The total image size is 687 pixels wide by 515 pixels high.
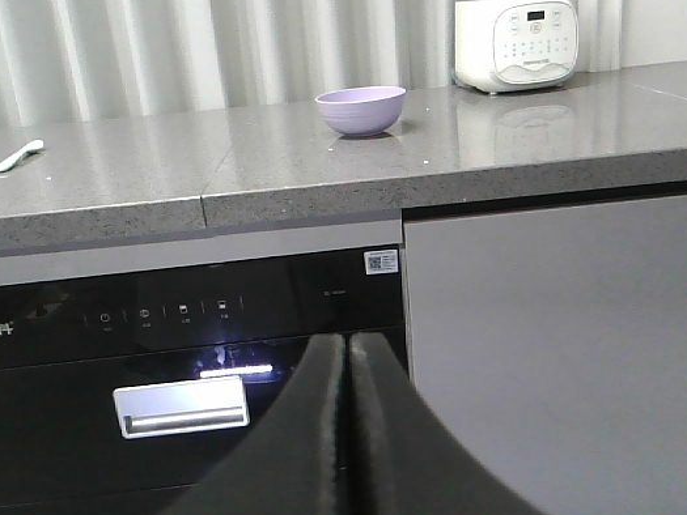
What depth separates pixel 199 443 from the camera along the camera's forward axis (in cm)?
89.3

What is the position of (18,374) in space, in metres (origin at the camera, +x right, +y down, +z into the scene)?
(-0.408, 0.147, 0.840)

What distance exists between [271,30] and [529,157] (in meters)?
0.721

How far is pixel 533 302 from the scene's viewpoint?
82.1cm

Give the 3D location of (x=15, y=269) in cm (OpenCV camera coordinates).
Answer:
(-38.7, 1.4, 78.0)

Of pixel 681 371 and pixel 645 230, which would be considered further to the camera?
pixel 681 371

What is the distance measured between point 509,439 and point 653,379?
20.5 centimetres

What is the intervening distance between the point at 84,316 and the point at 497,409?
54.4 centimetres

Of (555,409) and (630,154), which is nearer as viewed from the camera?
(630,154)

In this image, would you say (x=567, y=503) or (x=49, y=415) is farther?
(x=567, y=503)

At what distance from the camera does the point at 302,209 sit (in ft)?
2.459

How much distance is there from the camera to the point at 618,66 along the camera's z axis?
131.8 centimetres

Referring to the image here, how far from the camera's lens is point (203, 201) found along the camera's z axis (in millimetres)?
743

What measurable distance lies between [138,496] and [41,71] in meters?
0.890

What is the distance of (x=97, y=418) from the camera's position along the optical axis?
0.871 meters

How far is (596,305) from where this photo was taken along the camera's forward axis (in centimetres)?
82.4

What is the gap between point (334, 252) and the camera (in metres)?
0.791

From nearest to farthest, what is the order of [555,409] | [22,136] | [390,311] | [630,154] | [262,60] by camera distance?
[630,154] < [390,311] < [555,409] < [22,136] < [262,60]

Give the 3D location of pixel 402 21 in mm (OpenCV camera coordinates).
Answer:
(120, -482, 1305)

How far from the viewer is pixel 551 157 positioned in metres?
0.756

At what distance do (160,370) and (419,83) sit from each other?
83.6cm

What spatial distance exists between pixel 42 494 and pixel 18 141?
2.037 ft

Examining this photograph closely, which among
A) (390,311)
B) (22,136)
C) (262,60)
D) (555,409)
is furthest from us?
(262,60)
